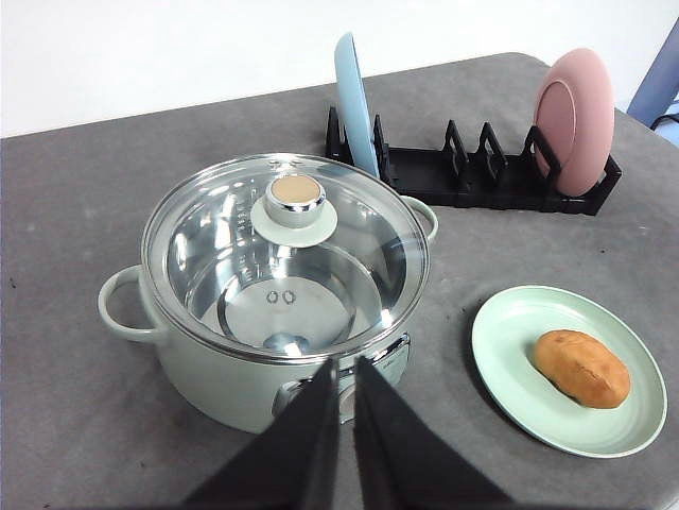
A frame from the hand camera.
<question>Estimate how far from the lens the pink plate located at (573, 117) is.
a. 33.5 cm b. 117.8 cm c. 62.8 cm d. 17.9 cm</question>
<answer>c. 62.8 cm</answer>
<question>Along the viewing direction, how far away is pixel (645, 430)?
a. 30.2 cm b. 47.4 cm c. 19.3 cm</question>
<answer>b. 47.4 cm</answer>
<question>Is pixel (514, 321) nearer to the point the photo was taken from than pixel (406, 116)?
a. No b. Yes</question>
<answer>b. Yes</answer>
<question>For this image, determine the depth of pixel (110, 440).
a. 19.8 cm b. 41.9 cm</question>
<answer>b. 41.9 cm</answer>
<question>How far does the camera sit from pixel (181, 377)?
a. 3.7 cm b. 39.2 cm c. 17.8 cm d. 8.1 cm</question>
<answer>b. 39.2 cm</answer>
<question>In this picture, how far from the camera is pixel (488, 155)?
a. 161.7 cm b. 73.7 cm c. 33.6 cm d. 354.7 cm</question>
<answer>b. 73.7 cm</answer>
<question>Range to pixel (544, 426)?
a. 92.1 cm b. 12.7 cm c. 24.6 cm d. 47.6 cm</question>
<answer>d. 47.6 cm</answer>
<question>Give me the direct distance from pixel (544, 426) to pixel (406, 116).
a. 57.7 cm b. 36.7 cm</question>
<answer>a. 57.7 cm</answer>
